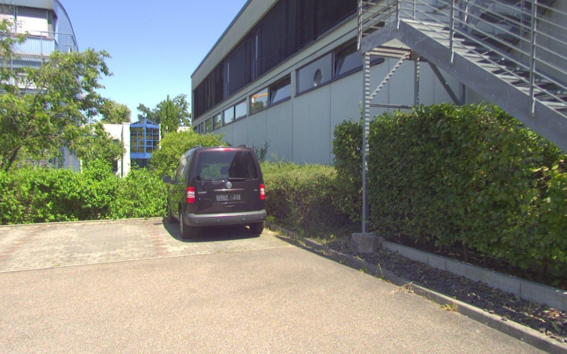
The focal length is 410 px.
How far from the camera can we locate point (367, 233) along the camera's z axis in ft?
24.1

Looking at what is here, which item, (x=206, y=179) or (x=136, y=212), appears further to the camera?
(x=136, y=212)

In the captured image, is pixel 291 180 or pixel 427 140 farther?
pixel 291 180

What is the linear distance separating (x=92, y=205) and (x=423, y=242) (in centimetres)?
848

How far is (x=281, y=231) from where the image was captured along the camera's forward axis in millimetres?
8808

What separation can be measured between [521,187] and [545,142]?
1.50 feet

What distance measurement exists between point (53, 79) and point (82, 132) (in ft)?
9.02

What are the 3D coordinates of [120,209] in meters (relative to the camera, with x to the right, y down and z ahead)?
(-4.59, 0.90, 11.38)

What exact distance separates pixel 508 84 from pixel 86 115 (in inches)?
548

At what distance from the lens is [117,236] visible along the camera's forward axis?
8.94 m

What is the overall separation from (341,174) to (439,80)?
8.71 feet

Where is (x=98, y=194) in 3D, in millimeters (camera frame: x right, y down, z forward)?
(-5010, 456, 10872)

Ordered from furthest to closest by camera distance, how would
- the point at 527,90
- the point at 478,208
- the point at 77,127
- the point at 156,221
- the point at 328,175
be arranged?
the point at 77,127
the point at 156,221
the point at 328,175
the point at 478,208
the point at 527,90

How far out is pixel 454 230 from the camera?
5.10 meters

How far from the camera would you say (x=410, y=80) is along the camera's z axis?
9.09 meters

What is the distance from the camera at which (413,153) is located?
5.53 metres

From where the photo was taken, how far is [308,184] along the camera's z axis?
27.0ft

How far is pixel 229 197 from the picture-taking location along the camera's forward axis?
7.97 meters

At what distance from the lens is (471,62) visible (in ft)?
15.4

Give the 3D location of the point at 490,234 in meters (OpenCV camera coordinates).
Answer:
(2.19, 0.59, 4.51)

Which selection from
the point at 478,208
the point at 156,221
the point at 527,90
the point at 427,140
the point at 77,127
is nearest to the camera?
the point at 527,90

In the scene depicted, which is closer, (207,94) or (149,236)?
(149,236)

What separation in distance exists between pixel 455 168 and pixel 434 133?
551mm
